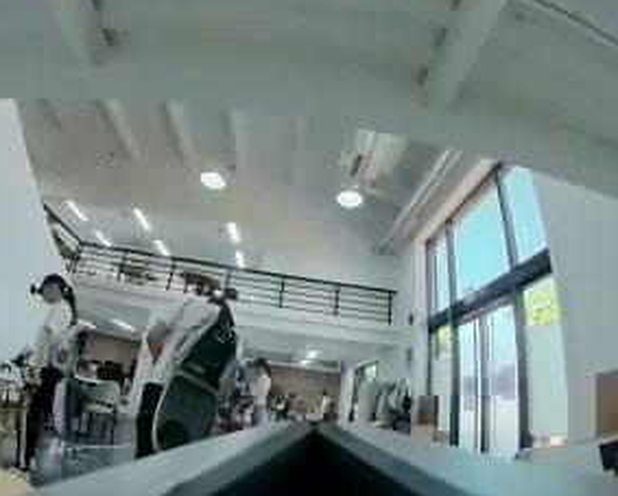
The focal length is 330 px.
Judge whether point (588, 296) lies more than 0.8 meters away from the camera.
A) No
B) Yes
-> B
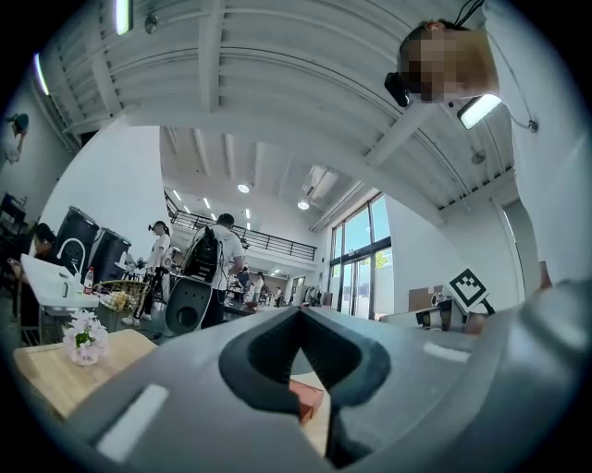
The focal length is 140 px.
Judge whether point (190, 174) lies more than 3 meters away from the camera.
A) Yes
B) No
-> A
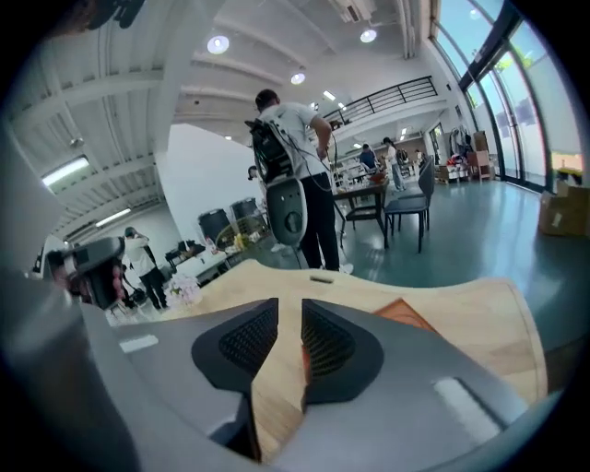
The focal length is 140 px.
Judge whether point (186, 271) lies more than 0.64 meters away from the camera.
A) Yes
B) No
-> A
